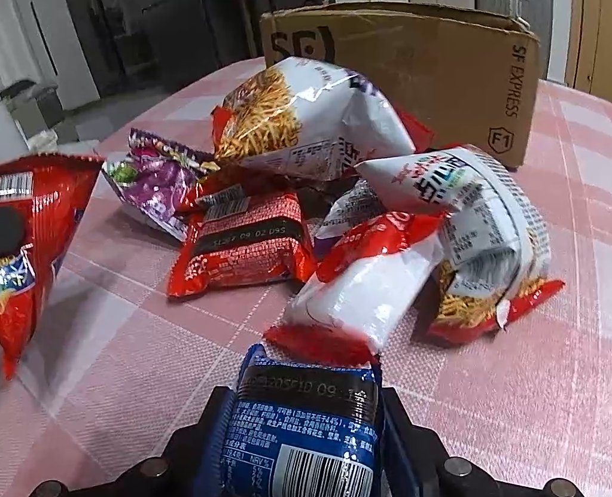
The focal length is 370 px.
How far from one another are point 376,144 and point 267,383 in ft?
0.35

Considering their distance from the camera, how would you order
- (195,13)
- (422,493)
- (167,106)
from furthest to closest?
(195,13)
(167,106)
(422,493)

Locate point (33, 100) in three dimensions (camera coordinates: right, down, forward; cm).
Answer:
(-97.0, -59.0, 98.9)

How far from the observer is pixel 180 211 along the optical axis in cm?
19.6

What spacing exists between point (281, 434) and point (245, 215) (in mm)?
109

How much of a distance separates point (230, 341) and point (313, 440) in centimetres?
7.9

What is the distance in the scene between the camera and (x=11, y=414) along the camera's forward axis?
13.5 cm

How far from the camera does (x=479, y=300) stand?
0.396 ft

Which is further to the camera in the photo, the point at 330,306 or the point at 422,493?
the point at 330,306

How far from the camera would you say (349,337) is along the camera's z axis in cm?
10.8

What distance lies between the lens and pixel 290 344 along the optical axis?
0.412ft

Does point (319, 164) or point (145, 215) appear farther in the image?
point (145, 215)

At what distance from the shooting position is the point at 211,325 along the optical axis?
163 mm

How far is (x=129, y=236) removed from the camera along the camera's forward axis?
22.8 cm

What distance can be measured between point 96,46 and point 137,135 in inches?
113.78

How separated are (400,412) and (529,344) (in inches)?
3.24

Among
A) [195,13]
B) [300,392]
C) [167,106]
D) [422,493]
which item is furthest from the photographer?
[195,13]

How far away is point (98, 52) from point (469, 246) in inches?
121.88

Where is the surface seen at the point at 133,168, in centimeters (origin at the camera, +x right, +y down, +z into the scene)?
(-10.8, -5.4, 21.2)

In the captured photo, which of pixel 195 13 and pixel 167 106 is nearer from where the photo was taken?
pixel 167 106

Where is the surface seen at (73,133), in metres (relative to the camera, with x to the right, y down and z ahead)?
(-1.171, -0.639, 1.549)

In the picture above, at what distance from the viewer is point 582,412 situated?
105mm

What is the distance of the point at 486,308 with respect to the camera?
0.12 m
